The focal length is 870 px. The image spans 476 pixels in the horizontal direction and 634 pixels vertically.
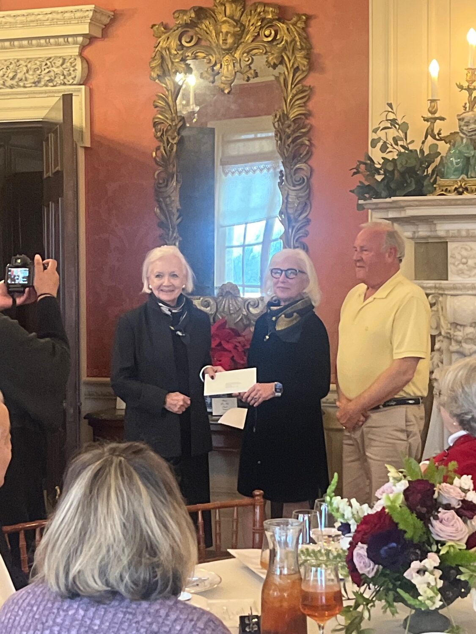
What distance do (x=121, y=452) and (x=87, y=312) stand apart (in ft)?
12.4

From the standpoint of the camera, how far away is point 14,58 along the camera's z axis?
16.5 ft

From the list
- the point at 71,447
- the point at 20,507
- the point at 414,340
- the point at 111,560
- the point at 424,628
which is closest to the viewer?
the point at 111,560

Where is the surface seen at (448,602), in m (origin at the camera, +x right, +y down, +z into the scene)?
(0.37, 0.50, 1.53)

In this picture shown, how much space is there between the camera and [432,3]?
14.1 ft

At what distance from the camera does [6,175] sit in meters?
5.36

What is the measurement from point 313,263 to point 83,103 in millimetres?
1613

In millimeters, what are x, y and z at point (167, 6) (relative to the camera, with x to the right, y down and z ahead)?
(-392, -1725, 4852)

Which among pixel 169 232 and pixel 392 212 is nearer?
pixel 392 212

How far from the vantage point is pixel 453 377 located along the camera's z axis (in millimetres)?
2361

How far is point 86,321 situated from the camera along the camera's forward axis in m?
5.08

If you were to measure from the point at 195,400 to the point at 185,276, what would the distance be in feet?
1.73

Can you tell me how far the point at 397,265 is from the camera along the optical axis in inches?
147

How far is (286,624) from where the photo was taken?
5.18ft

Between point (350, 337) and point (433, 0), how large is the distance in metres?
1.82

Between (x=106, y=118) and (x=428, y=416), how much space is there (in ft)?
8.03

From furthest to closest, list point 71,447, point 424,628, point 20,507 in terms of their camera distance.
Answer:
point 71,447
point 20,507
point 424,628

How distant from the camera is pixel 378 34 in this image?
14.4 feet

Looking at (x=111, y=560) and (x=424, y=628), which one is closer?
(x=111, y=560)

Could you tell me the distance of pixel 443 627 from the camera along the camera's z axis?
1.57 m

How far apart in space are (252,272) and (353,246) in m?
0.56

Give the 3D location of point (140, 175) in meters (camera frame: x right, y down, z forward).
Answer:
(-0.55, -0.80, 4.94)

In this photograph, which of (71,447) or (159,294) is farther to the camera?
(71,447)
